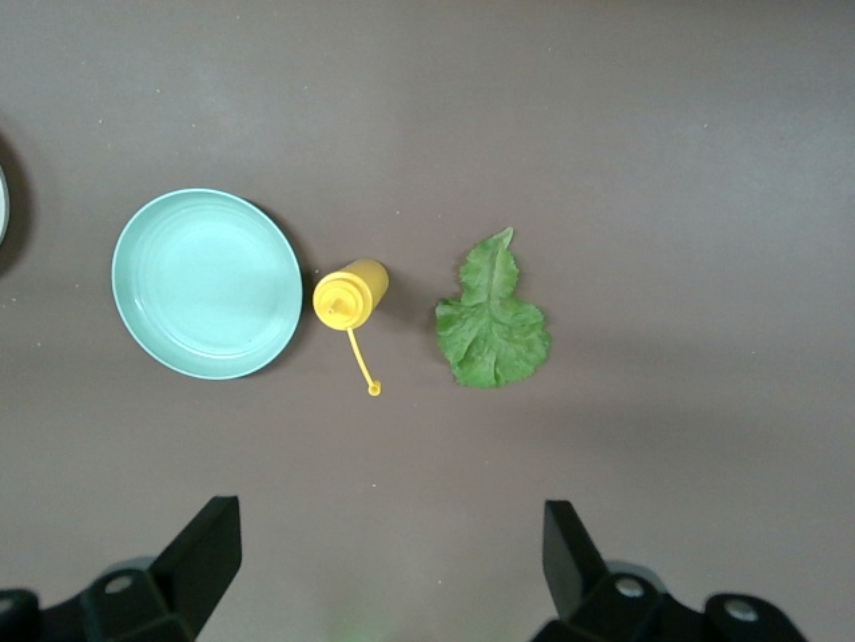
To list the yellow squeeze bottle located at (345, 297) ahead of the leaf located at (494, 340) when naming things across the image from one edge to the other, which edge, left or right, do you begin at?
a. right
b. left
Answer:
b. left
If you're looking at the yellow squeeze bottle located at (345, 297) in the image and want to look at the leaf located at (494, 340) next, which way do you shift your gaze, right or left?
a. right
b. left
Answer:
a. right
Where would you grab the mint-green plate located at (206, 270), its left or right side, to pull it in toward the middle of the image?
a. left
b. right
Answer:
b. right
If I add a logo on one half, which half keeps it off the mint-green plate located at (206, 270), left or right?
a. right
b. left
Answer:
a. right
